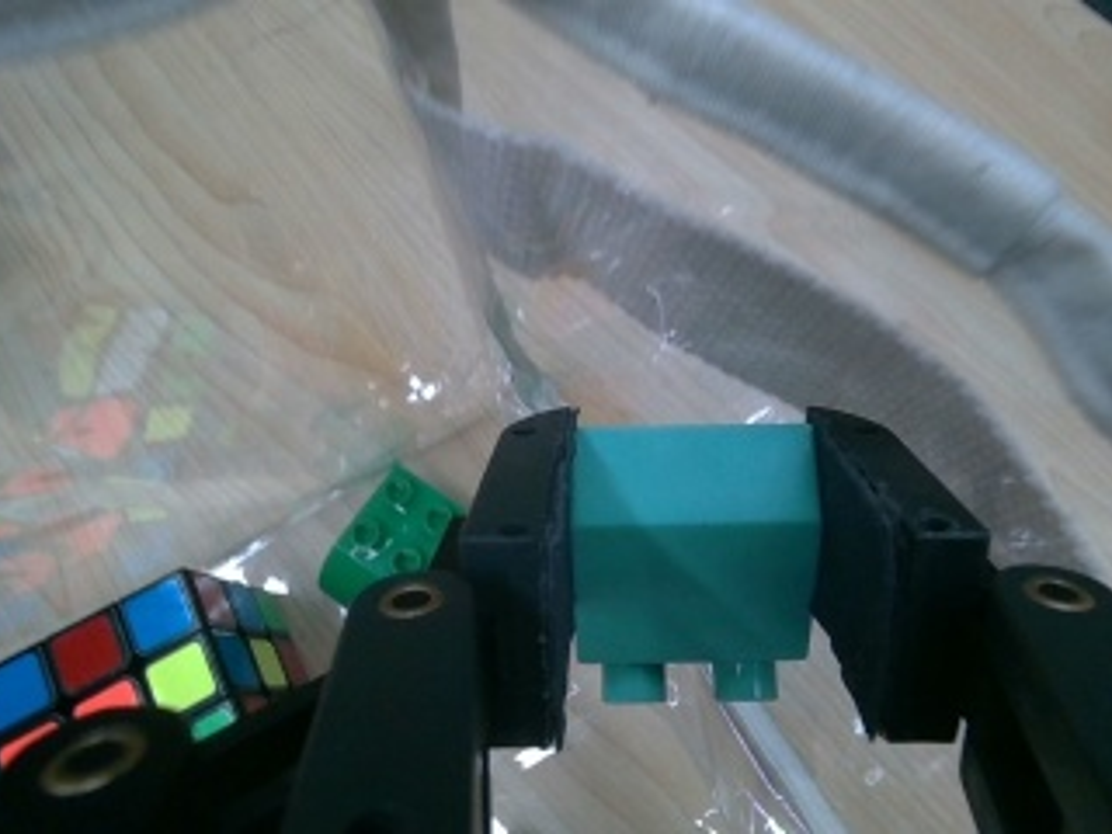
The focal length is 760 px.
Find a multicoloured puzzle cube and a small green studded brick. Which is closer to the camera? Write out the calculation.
Multicoloured puzzle cube: at (137, 668), depth ≈ 18.7 cm
Small green studded brick: at (394, 529), depth ≈ 23.7 cm
Depths: 18.7 < 23.7
Answer: multicoloured puzzle cube
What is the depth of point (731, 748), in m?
0.24
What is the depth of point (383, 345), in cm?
28.0
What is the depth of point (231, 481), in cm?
26.2
